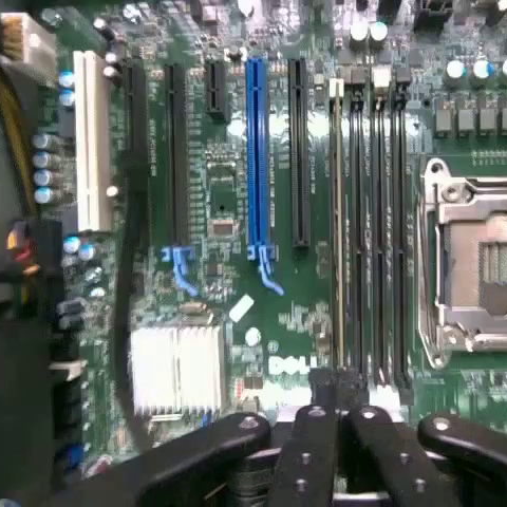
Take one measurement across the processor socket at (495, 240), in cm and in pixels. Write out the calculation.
True size: about 8.4 cm
Edges: (495, 178), (496, 350)
Apparent size = sqrt((496 - 495)^2 + (350 - 178)^2) = 172 px
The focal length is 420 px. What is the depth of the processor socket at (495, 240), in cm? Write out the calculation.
Distance from the camera = focal length * true size / apparent size = 420 * 8.4 / 172 = 20.5 cm
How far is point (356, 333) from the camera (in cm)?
20.7
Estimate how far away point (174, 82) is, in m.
0.203
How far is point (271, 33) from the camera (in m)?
0.207
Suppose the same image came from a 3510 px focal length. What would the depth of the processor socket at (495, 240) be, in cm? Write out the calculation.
Distance from the camera = focal length * true size / apparent size = 3510 * 8.4 / 172 = 171.4 cm
